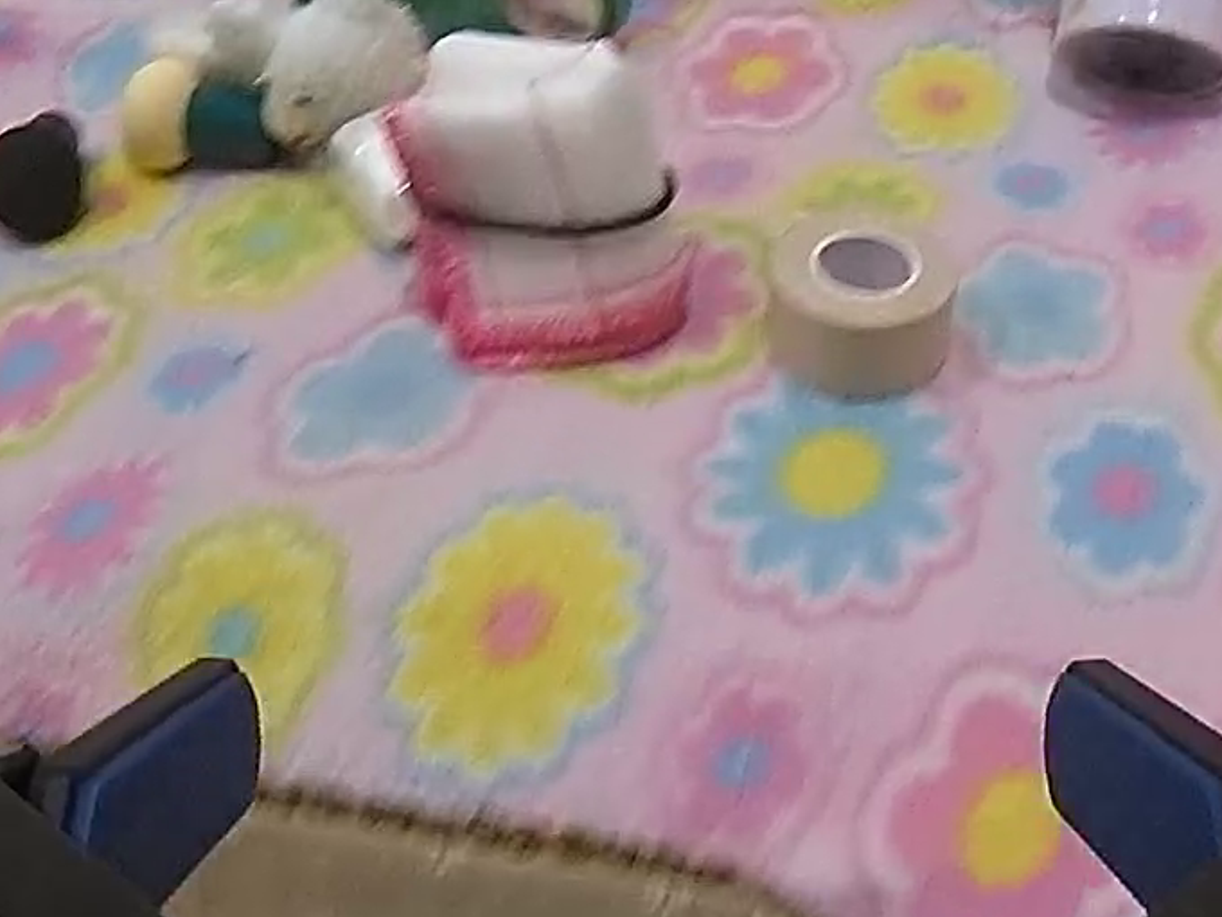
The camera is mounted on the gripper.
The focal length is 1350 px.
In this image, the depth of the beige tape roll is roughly 33 cm.
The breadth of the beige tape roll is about 5 cm.
